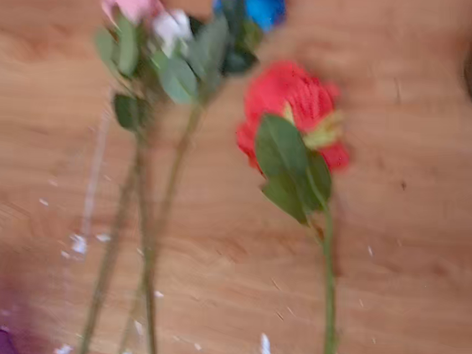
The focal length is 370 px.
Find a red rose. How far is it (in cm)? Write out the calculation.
Location: (286, 92)
Edge pixels: (245, 113), (340, 116)
Size in pixels = sqrt((340 - 245)^2 + (116 - 113)^2) = 95 px
True size ≈ 7.7 cm
Depth = focal length * true size / size in pixels = 370 * 7.7 / 95 = 30.0 cm
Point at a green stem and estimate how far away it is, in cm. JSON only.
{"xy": [138, 159], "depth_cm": 35.3}
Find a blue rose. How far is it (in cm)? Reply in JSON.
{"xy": [264, 5], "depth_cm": 34.1}
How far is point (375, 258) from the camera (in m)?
0.279
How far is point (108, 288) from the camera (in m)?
0.305
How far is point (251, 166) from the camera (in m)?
0.328
